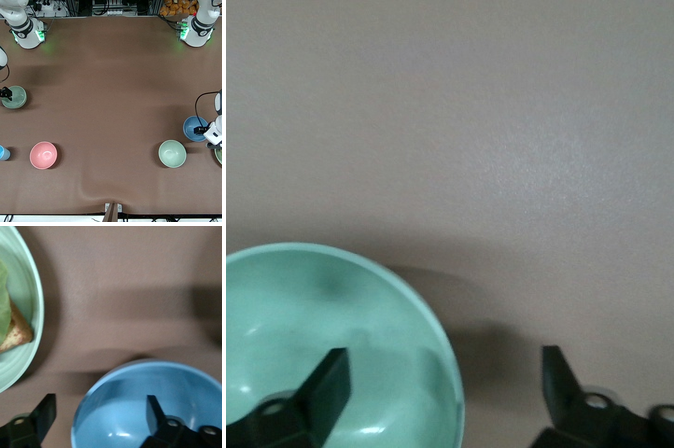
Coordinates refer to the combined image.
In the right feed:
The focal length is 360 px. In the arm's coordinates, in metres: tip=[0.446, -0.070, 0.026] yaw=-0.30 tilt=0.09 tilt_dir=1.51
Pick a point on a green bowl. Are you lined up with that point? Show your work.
Green bowl: at (302, 346)
Going straight down, the gripper lands at: (448, 349)
Error right in the picture ~ -0.079 m
Error up in the picture ~ -0.005 m
Picture right, in the arm's axes = (cos(yaw), sin(yaw)) = (cos(-0.30), sin(-0.30)) = (0.955, -0.296)
Picture up, in the arm's axes = (-sin(yaw), cos(yaw)) = (0.296, 0.955)
Move = error right * picture right + error up * picture up = -0.079 * (0.955, -0.296) + (-0.005) * (0.296, 0.955) = (-0.077, 0.019) m
New position = tip + move = (0.446, -0.070) + (-0.077, 0.019) = (0.369, -0.051) m
Distance to move = sqrt((-0.077)**2 + 0.019**2) = 0.079 m
Lined up (within 0.02 m)? 0.079 >= 0.02, so no
